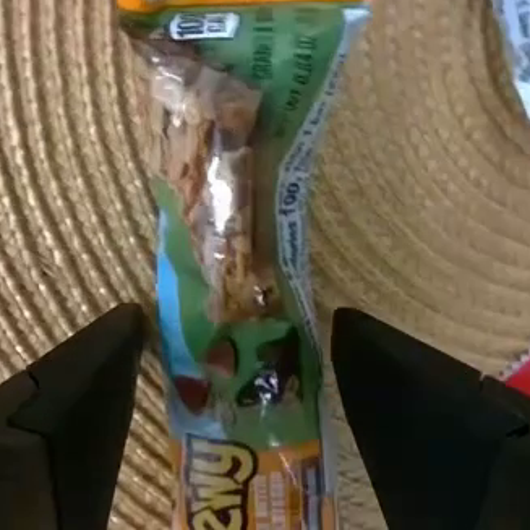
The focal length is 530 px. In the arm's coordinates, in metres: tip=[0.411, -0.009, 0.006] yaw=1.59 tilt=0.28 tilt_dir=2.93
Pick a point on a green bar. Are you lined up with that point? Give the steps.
Green bar: at (235, 255)
Spot straight below the gripper: (247, 334)
Gap right in the picture ≈ -0.006 m
Gap up in the picture ≈ 0.019 m
Picture right, in the arm's axes = (cos(yaw), sin(yaw)) = (cos(1.59), sin(1.59)) = (-0.019, 1.000)
Picture up, in the arm's axes = (-sin(yaw), cos(yaw)) = (-1.000, -0.019)
Move = gap right × picture right + gap up × picture up = -0.006 × (-0.019, 1.000) + 0.019 × (-1.000, -0.019) = (-0.019, -0.006) m
Target = tip + move = (0.411, -0.009) + (-0.019, -0.006) = (0.392, -0.015) m
Distance to move = √((-0.019)² + (-0.006)²) = 0.01992 m
Lined up (within 0.02 m)? 0.01992 < 0.02, so yes
